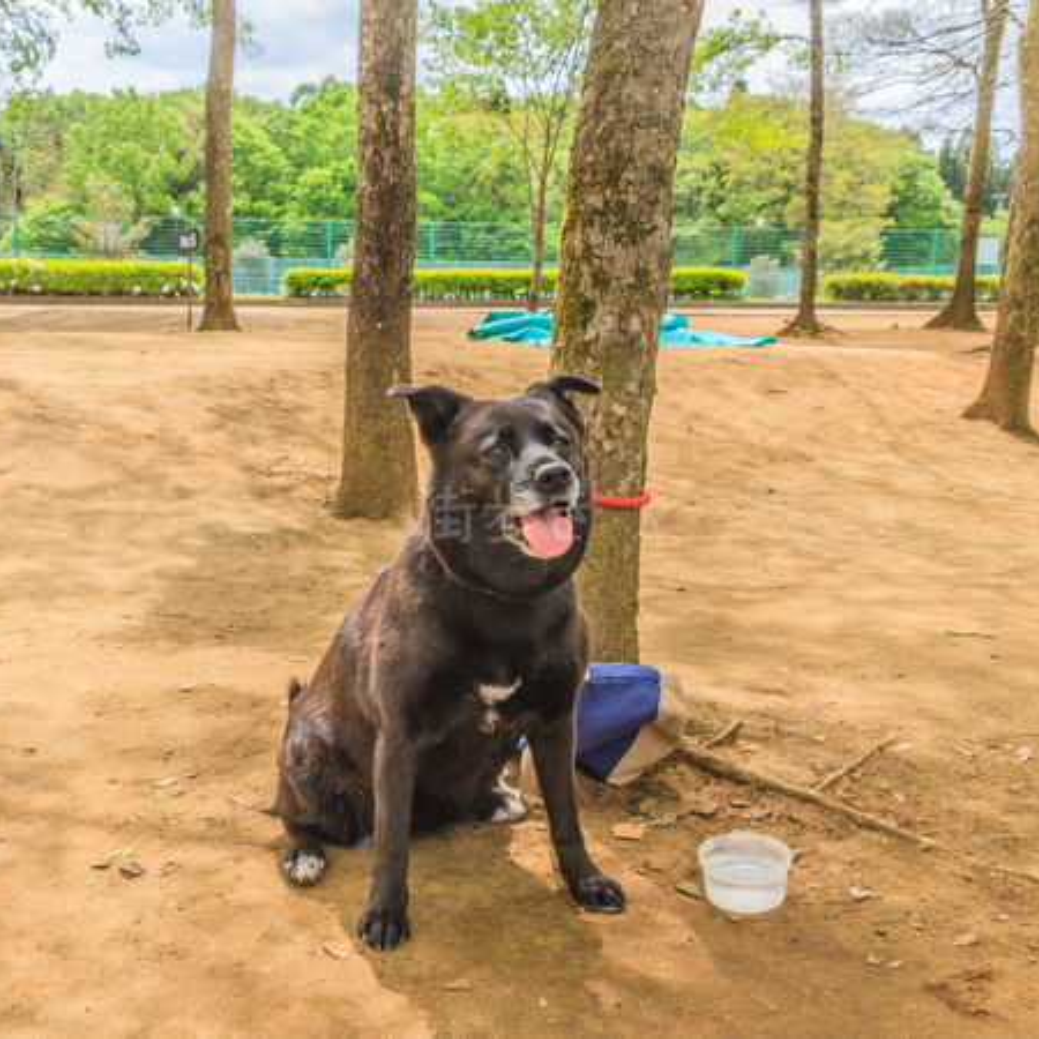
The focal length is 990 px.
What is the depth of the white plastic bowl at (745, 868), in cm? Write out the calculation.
Endpoints: (697, 860), (792, 860)
Actual size ≈ 30.2 cm
Size in the image = 792 - 697 = 95 px
Depth = focal length × actual size / size in the image = 990 × 30.2 / 95 = 314.7 cm
